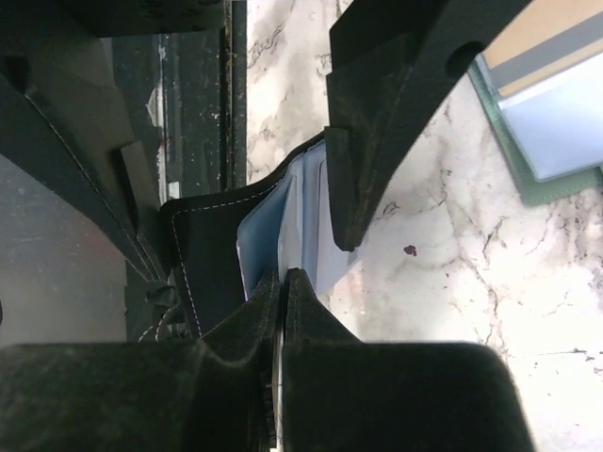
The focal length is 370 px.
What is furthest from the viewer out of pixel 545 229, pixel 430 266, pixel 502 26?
pixel 430 266

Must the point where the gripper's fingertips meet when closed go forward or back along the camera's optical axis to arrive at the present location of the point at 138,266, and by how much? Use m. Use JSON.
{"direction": "back", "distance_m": 0.032}

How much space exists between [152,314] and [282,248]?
0.993ft

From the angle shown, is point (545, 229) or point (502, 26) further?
point (545, 229)

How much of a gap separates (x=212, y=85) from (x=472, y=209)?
0.233 metres

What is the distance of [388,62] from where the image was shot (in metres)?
0.083

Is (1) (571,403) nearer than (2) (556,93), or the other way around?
(2) (556,93)

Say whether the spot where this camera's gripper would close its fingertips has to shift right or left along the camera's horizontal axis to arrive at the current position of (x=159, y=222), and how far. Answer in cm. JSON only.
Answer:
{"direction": "left", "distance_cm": 4.5}

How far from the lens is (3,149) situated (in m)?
0.071

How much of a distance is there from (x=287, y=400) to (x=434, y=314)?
261 mm

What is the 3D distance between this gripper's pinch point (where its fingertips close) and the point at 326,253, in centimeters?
4.2

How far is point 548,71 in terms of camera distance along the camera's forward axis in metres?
0.209

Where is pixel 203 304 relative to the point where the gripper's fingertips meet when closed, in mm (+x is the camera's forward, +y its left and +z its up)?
(-4, 34, -10)

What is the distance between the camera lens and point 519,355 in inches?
9.79

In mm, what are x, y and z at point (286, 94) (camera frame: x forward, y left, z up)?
(290, 14, 105)

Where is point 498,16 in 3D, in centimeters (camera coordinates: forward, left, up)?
(6.9, -3.7, 4.0)

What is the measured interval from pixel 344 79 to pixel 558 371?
0.804 ft

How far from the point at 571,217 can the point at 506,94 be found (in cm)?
8.5

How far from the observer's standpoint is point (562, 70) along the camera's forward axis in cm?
20.7

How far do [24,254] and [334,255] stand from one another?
1.510ft

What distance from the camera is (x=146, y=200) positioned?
120 mm

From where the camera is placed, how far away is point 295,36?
0.918 ft

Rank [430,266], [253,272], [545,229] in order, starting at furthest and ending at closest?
1. [430,266]
2. [545,229]
3. [253,272]

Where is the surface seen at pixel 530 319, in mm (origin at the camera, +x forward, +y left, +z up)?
(243, -150, -60)

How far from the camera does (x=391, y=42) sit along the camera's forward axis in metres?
0.081

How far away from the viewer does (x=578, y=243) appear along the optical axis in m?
0.225

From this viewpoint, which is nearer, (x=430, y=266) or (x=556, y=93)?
(x=556, y=93)
